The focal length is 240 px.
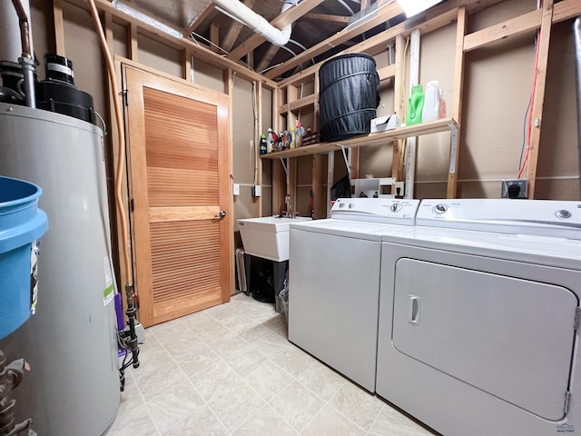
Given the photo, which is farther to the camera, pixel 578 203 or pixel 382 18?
pixel 382 18

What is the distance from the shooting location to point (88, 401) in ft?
3.44

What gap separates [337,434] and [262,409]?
40 centimetres

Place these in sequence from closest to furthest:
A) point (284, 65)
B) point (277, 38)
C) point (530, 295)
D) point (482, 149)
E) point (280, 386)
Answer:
point (530, 295) < point (280, 386) < point (482, 149) < point (277, 38) < point (284, 65)

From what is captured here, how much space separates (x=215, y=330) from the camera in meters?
2.03

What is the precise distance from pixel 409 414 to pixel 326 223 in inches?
45.8

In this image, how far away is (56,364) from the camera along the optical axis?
3.10 ft

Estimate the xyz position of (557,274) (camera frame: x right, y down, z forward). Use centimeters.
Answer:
(95, 20, 84)

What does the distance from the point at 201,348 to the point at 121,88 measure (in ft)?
6.87

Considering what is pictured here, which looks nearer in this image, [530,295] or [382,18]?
[530,295]

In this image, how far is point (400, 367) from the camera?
1240mm

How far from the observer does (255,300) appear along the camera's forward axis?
266 cm

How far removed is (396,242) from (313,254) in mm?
558

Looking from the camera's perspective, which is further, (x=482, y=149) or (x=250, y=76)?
(x=250, y=76)

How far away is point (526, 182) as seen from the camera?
1.53 m

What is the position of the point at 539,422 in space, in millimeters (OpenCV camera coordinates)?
(937, 770, 896)

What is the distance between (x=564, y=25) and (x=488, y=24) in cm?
41

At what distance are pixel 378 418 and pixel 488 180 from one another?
1736mm

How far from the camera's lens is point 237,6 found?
1774mm

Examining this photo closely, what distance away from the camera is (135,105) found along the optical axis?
75.8 inches

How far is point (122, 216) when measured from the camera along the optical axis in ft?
4.20

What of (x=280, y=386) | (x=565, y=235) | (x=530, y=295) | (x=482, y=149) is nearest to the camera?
(x=530, y=295)

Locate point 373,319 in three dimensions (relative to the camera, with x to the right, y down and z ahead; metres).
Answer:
(0.46, 0.56, 1.33)
